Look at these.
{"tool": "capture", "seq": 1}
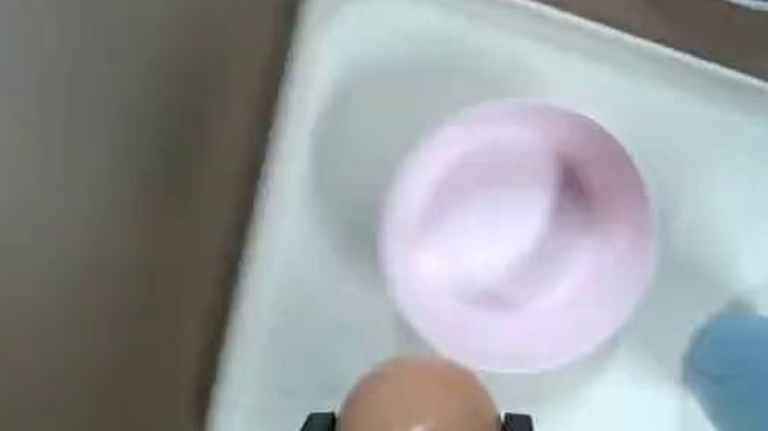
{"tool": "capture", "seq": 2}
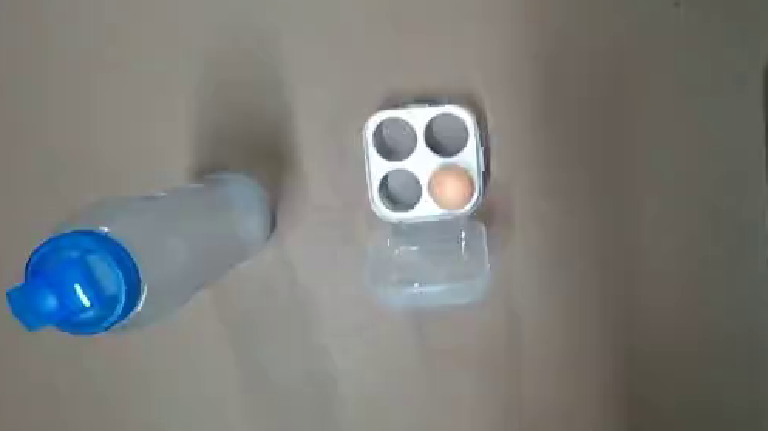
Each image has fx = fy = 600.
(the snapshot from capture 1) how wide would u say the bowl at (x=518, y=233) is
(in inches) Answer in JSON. {"estimate_in": 4.6}
